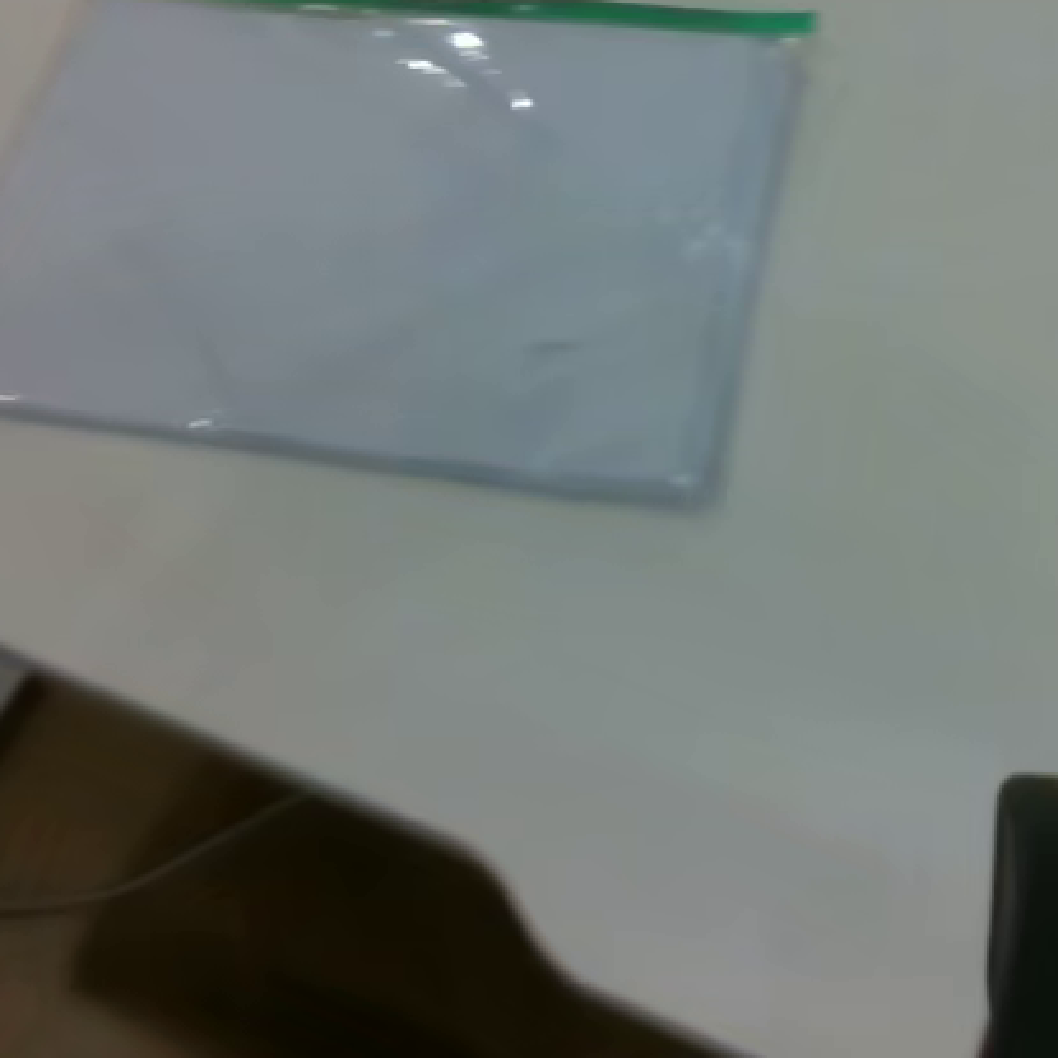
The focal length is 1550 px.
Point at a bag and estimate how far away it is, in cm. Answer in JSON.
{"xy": [396, 217], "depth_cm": 62.2}
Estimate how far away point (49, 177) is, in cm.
62.8
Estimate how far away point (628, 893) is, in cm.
49.9
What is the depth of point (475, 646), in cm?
53.7
